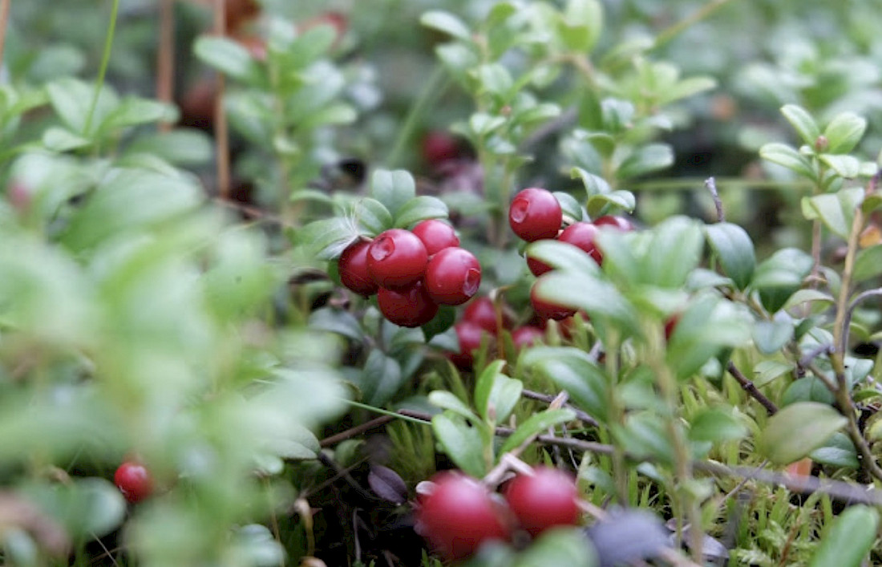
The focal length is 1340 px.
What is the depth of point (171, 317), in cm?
10.7
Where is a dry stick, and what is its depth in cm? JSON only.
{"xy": [751, 389], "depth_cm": 14.9}
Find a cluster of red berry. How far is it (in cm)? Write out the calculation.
Position in the image: (491, 512)
Edge pixels: (416, 521), (576, 495)
Apparent size = √((576 − 416)² + (521 − 495)²) = 162 px
Real size ≈ 1.5 cm
Distance = focal length × real size / apparent size = 1340 × 1.5 / 162 = 12.4 cm
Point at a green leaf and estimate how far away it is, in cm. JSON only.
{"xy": [799, 431], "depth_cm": 13.8}
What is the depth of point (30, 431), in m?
0.109
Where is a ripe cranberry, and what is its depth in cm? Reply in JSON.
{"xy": [459, 516], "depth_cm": 11.9}
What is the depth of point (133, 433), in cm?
11.0
